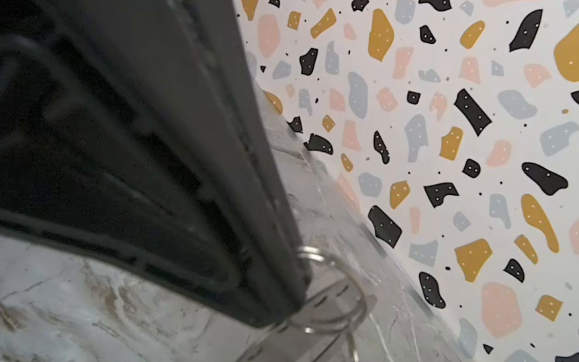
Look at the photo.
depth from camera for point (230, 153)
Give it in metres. The depth is 0.077 m.
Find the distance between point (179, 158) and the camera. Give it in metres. Depth: 0.074 m.
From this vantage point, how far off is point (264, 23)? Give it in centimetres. Looks like 72.3 cm.
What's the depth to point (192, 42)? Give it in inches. 2.8 in.
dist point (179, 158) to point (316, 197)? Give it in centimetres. Roughly 52.6 cm.
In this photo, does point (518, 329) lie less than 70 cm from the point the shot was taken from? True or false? True
